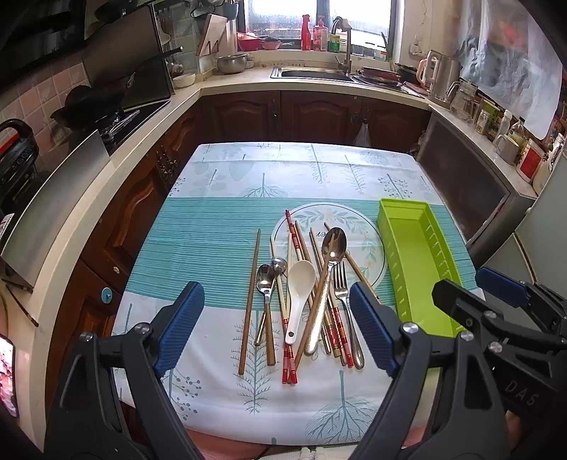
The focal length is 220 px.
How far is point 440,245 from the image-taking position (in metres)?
0.314

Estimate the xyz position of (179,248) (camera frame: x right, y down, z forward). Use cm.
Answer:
(-17.4, 4.6, 35.9)

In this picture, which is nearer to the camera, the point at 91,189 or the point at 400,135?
the point at 91,189

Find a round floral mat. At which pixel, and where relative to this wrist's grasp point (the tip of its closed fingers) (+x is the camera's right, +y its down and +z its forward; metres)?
[369,241], offset (0.164, -0.001, 0.236)

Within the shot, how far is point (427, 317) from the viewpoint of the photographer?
0.850 ft

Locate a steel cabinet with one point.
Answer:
(471,191)

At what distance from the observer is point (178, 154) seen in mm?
696

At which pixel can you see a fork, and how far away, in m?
[341,283], 0.311 m

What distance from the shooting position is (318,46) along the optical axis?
1042mm

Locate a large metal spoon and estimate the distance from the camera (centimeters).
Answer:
(335,244), 34.2 centimeters

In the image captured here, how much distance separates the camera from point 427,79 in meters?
0.754

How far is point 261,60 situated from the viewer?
109.2 centimetres

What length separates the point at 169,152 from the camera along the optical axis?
62.8 cm

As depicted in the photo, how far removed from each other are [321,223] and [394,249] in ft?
0.470

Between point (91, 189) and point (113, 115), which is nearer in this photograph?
point (91, 189)

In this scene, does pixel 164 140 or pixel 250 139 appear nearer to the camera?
pixel 164 140

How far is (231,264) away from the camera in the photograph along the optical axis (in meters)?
0.338

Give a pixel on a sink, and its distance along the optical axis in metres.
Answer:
(312, 73), 0.968 metres

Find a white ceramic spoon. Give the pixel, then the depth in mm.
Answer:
(300, 280), 310 mm

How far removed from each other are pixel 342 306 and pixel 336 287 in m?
0.031

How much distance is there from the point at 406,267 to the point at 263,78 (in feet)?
3.021

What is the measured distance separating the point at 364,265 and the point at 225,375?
10.58 inches

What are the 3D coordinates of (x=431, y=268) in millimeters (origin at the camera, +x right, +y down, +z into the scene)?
(279, 83, 317)
